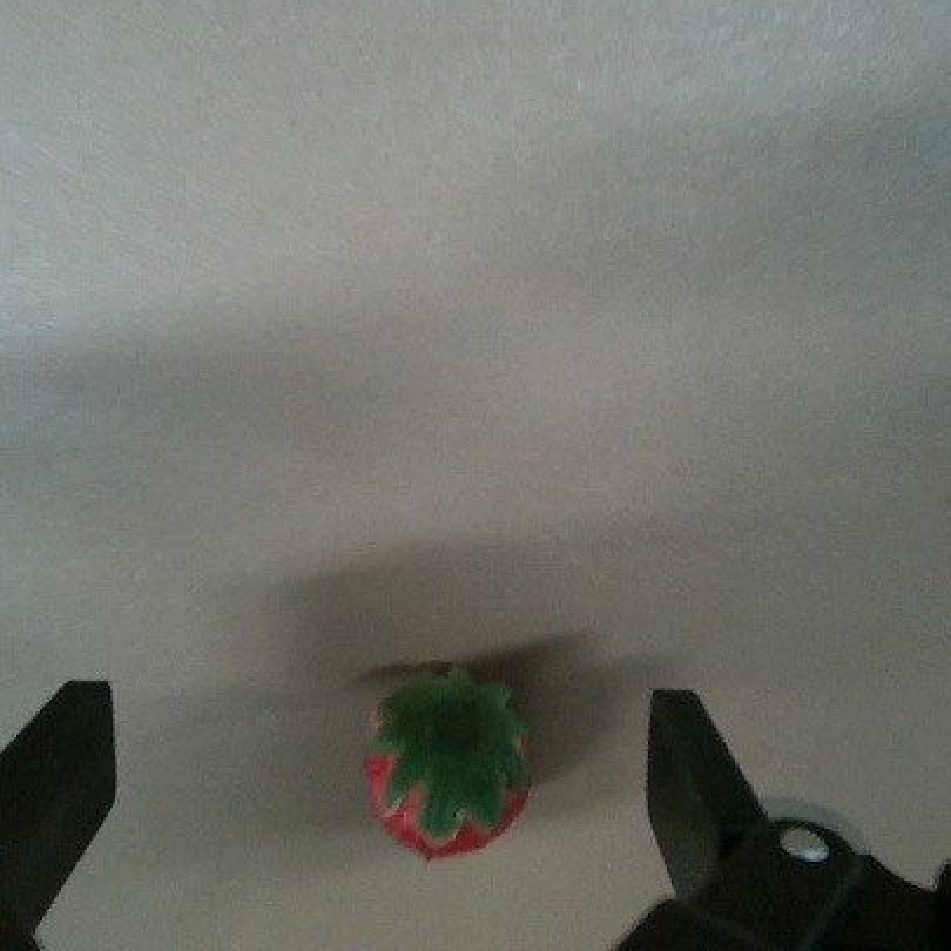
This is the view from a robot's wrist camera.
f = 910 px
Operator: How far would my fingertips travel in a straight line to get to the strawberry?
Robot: 1.3 cm.
